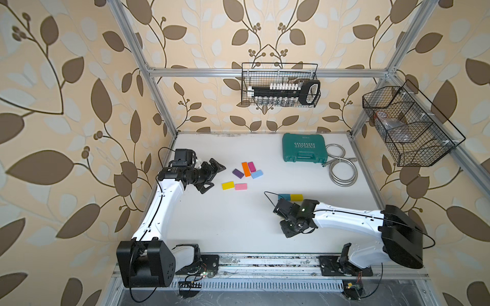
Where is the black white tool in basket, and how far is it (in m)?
(277, 94), 0.860 m
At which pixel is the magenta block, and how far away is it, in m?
(252, 168), 1.048 m
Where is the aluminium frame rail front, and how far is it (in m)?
(247, 266), 0.756 m
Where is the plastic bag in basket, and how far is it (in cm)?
(398, 129), 70.6 cm
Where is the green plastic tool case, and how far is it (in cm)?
(296, 147), 108.6 cm
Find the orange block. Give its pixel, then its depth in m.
(245, 164), 1.066 m
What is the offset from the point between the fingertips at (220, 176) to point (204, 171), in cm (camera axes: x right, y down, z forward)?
-4.5, -3.4, -9.1
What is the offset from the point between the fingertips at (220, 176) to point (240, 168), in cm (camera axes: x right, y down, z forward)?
7.3, -1.5, 24.8
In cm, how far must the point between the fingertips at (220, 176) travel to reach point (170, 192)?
31.1
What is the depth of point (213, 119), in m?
1.198
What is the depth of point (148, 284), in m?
0.408
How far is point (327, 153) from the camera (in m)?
1.091
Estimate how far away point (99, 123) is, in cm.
67.9
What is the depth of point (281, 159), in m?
1.089
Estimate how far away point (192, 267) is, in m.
0.686
